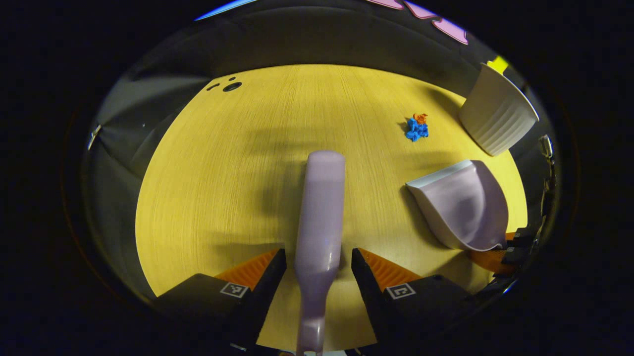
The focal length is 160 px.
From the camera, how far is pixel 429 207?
163 millimetres

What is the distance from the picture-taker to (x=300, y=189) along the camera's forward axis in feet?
0.63

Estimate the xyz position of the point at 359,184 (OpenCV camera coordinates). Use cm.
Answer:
(5.4, 0.6, 19.7)

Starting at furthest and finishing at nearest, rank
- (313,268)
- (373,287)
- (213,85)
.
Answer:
(213,85)
(313,268)
(373,287)

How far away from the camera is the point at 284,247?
0.16 metres

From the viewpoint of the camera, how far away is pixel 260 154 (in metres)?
0.21

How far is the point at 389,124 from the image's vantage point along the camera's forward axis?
0.809ft

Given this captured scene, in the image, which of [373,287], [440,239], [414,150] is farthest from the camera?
[414,150]

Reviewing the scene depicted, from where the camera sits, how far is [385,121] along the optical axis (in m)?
0.25

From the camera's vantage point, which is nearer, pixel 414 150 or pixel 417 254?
pixel 417 254

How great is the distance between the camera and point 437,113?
10.95 inches

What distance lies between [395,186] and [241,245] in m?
0.21

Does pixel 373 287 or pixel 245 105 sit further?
pixel 245 105

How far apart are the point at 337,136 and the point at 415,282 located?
22.4 centimetres

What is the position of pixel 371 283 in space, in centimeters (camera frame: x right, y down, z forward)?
(3.6, 7.6, 7.8)

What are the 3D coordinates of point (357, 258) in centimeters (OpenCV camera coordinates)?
(3.5, 7.7, 12.0)

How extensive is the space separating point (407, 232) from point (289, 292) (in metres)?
0.17

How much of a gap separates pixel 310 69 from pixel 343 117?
24.9cm

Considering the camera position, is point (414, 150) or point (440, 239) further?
point (414, 150)

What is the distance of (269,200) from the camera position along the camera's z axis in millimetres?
185

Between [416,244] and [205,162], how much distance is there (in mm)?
336

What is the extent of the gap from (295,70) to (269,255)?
46.8cm

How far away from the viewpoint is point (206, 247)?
0.15m
